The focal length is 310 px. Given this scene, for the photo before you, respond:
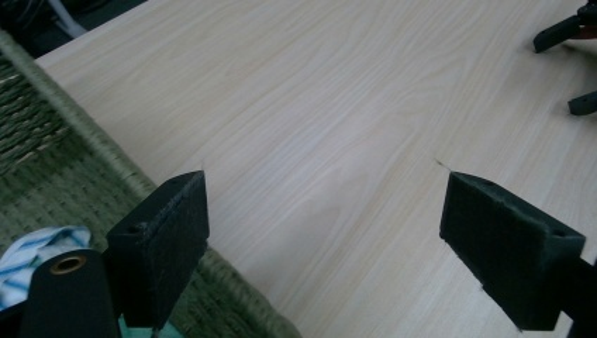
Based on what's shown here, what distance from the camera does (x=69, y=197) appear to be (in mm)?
250

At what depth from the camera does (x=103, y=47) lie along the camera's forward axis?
349 mm

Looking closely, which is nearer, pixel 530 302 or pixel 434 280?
pixel 530 302

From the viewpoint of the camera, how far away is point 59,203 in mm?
248

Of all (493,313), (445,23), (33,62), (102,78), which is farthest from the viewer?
(445,23)

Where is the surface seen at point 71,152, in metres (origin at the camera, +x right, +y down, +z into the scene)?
(-0.203, -0.014, 0.272)

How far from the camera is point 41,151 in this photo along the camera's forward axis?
27.3 centimetres

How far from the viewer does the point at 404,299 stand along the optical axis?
21.8 centimetres

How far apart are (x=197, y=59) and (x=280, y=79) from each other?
9.9 cm

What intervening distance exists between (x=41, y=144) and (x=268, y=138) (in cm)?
20.0

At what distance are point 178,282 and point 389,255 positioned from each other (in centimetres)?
19.0

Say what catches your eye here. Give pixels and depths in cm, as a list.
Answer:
- pale cloth [33, 257]: 19.5 cm

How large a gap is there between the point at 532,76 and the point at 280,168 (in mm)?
298

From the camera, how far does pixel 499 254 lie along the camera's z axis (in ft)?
0.245

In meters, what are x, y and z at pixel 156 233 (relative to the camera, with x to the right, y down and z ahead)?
(-0.031, 0.014, 0.068)

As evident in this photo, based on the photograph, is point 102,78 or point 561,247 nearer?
point 561,247

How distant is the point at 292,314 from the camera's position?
213 mm

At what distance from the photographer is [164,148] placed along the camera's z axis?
28.1cm
